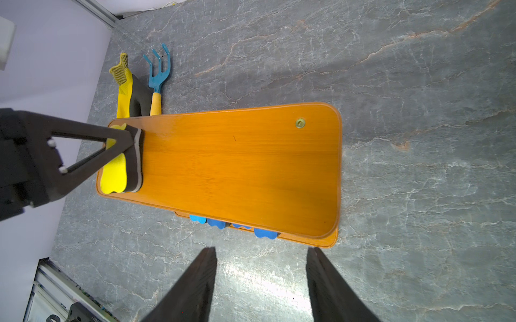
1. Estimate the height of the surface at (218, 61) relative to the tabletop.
Relative to the tabletop, the height of the surface at (218, 61) is 0.0 cm.
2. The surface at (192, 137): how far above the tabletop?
Relative to the tabletop, the height of the surface at (192, 137) is 14.4 cm.
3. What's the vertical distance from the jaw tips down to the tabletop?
The tool tip's height over the tabletop is 19.0 cm.
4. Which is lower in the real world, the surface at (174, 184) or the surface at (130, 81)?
The one that's lower is the surface at (130, 81).
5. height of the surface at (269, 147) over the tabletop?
Measured up from the tabletop, the surface at (269, 147) is at 14.4 cm.
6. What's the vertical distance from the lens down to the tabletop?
The camera is 28.6 cm above the tabletop.
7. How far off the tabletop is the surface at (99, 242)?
Measured up from the tabletop, the surface at (99, 242) is at 0.0 cm.
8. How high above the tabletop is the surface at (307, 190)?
Relative to the tabletop, the height of the surface at (307, 190) is 14.4 cm.
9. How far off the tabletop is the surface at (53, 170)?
The surface at (53, 170) is 21.6 cm above the tabletop.
